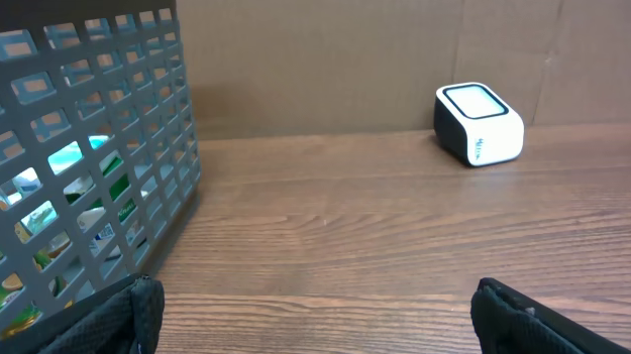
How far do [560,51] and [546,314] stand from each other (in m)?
0.61

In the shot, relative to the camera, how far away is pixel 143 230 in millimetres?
298

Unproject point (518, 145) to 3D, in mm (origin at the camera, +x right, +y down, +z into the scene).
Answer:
(290, -45, 466)

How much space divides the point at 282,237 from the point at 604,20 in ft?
1.89

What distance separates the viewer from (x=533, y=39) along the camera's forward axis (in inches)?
20.24

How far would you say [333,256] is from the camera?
0.34m

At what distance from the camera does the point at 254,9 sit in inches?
21.25

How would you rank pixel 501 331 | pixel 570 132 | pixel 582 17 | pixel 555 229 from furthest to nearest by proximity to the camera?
pixel 570 132 → pixel 582 17 → pixel 555 229 → pixel 501 331

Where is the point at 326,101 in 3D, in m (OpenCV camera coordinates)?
(0.020, -0.139, 0.604)

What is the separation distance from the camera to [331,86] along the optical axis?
589mm

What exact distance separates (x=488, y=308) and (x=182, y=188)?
0.35 metres

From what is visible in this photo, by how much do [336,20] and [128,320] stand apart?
542mm

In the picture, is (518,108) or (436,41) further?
(518,108)

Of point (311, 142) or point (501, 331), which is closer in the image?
point (501, 331)

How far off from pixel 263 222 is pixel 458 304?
9.10 inches

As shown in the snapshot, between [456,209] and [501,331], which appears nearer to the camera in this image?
[501,331]

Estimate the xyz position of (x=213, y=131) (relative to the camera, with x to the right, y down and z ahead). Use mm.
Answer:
(-206, -92, 663)

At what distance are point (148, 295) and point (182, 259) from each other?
0.29 meters

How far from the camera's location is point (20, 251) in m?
0.18

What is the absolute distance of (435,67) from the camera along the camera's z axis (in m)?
0.55

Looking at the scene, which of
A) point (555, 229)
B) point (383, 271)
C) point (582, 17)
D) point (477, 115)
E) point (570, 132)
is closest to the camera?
point (383, 271)

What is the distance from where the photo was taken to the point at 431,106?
58.7cm

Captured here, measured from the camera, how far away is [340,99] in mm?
599
